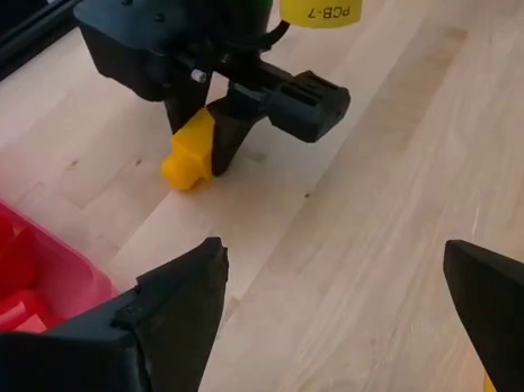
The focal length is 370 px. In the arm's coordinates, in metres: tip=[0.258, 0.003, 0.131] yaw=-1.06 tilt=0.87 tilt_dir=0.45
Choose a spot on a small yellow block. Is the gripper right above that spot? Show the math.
Small yellow block: pixel (187, 152)
Going straight down, the gripper lands at: (300, 339)
Offset right in the image ~ -0.084 m
Offset up in the image ~ 0.123 m
Image right, in the arm's axes = (cos(yaw), sin(yaw)) = (cos(-1.06), sin(-1.06)) = (0.489, -0.872)
Image up, in the arm's axes = (-sin(yaw), cos(yaw)) = (0.872, 0.489)
Move = offset right * image right + offset up * image up = -0.084 * (0.489, -0.872) + 0.123 * (0.872, 0.489) = (0.066, 0.133) m
New position = tip + move = (0.258, 0.003) + (0.066, 0.133) = (0.324, 0.136) m
Distance to move = sqrt(0.066**2 + 0.133**2) = 0.148 m
Lined up (within 0.02 m)? 0.148 >= 0.02, so no
